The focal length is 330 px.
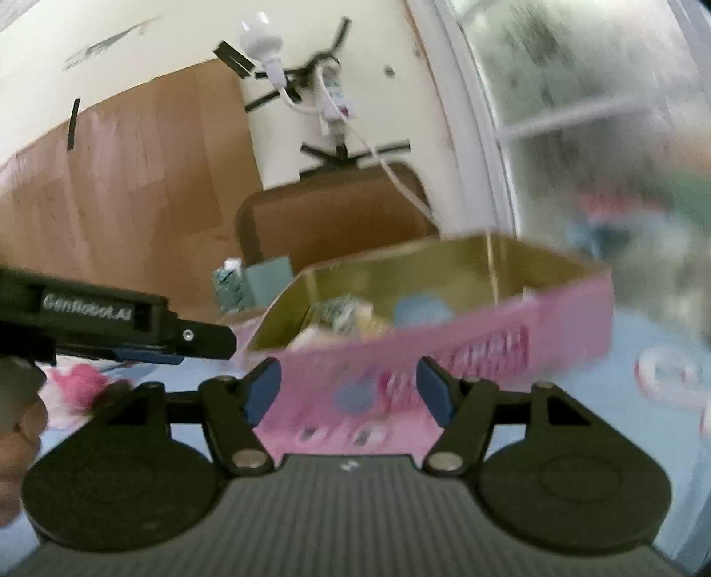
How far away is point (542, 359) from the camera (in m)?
0.200

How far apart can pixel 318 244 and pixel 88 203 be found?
0.493m

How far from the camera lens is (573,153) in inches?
14.85

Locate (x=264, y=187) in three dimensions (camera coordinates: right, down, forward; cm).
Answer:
(-15.3, -17.7, 57.9)

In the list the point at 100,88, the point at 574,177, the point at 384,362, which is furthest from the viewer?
the point at 100,88

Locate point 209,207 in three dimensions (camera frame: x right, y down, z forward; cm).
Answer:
(-25.4, -14.0, 55.8)

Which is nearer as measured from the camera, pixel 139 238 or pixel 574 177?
pixel 574 177

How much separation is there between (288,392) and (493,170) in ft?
1.898

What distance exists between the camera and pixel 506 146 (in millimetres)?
540

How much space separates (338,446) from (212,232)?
484mm

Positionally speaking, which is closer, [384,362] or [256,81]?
[384,362]

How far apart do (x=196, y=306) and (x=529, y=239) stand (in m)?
0.659

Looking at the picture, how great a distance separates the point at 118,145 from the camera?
0.493 metres

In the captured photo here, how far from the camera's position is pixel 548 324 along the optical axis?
0.632 feet

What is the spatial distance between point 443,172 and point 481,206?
0.107 meters

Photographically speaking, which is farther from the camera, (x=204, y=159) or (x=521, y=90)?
(x=204, y=159)

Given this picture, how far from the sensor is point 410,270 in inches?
19.45

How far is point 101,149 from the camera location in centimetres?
48.7

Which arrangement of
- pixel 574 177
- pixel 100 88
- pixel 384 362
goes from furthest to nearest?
pixel 100 88 > pixel 574 177 > pixel 384 362

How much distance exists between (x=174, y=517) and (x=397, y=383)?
184mm

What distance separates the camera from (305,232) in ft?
1.903

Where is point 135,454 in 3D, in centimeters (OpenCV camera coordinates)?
(-4.3, 3.5, 5.0)

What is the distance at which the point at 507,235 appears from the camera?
41.3cm
